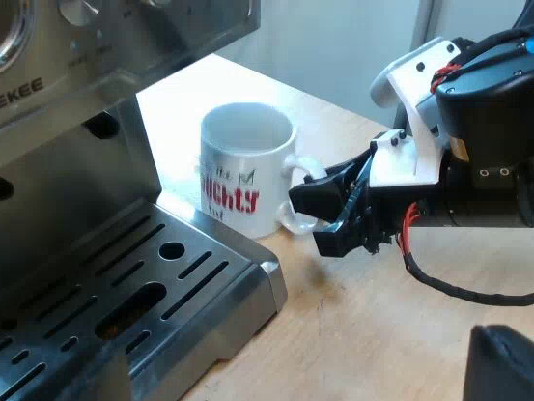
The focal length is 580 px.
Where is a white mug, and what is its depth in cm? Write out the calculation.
Position in the image: (243, 169)
Edges: (199, 171), (308, 171)
Apparent span = 308 − 199 = 109 px
True span ≈ 9.1 cm
Distance = focal length × true span / apparent span = 580 × 9.1 / 109 = 48.4 cm
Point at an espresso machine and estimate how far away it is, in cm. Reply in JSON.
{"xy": [50, 116], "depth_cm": 22.9}
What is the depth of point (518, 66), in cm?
28.8
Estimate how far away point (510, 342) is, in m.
0.11
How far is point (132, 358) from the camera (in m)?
0.36
